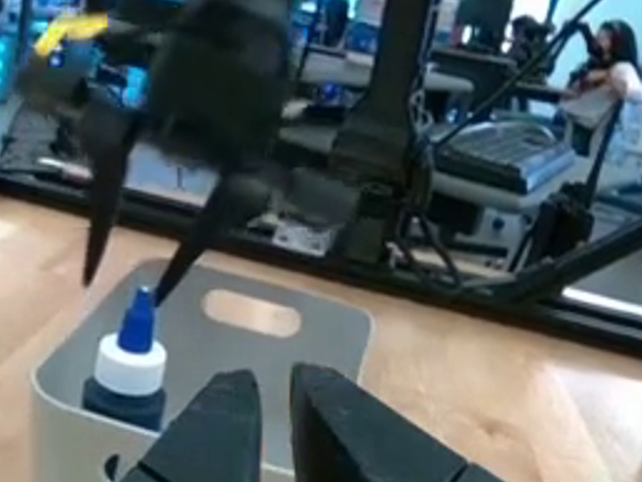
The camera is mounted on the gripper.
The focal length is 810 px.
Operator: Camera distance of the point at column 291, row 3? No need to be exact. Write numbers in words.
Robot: forty-one centimetres
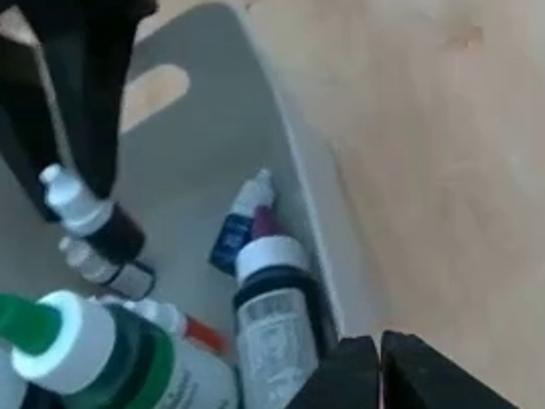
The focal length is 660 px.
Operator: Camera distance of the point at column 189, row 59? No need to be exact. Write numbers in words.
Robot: twenty-seven centimetres
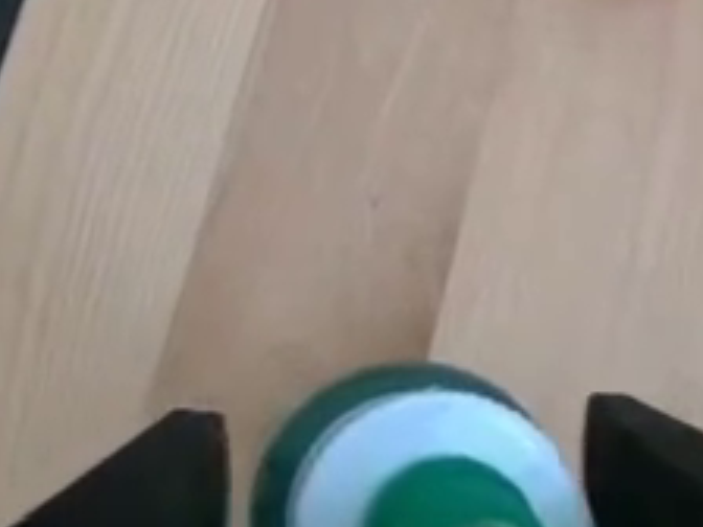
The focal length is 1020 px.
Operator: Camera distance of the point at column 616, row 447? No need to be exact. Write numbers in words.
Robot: ten centimetres
